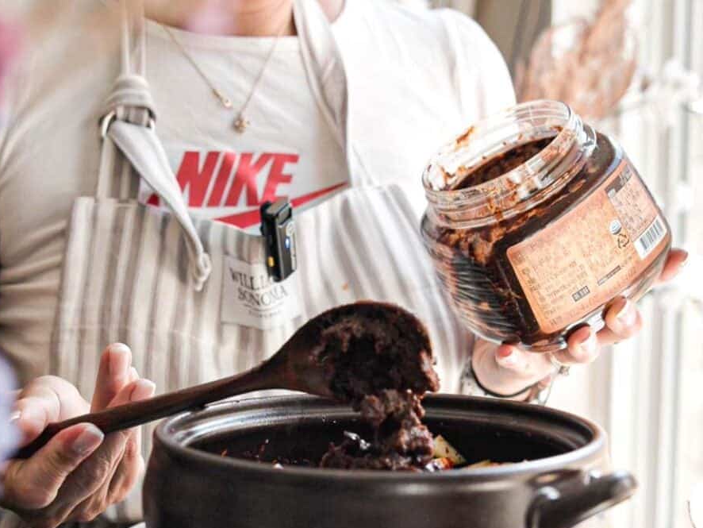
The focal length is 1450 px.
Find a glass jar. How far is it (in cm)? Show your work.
Pixel: (538, 225)
Edges: (447, 144), (633, 300)
Apparent span = √((633 - 447)² + (300 - 144)²) = 243 px
True span ≈ 14.2 cm
Distance from the camera = focal length · true span / apparent span = 1450 · 14.2 / 243 = 84.7 cm
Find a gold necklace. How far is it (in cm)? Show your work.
Pixel: (217, 94)
Edges: (165, 30), (251, 98)
Apparent span = √((251 - 165)² + (98 - 30)²) = 110 px
True span ≈ 8.3 cm
Distance from the camera = focal length · true span / apparent span = 1450 · 8.3 / 110 = 109.4 cm
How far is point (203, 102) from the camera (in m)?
1.096
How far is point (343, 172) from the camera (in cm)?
111.8
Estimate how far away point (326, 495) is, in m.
0.610
